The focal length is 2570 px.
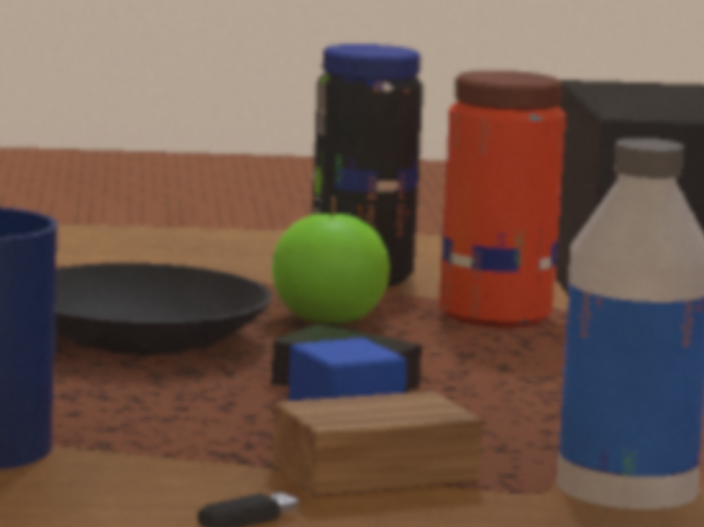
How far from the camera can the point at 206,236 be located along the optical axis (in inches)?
67.43

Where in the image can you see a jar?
(372, 144)

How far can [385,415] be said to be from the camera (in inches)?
46.92

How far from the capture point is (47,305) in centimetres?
119.0

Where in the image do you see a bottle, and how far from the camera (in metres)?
[636,341], 1.159 metres

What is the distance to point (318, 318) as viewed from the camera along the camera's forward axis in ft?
4.83

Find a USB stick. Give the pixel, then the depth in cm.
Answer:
(244,512), 111.8 cm

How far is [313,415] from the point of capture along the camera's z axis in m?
1.19

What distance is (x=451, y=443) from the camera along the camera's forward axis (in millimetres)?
1191

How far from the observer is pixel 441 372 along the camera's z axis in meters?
1.40

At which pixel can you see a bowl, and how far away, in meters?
(152, 300), 1.481 meters
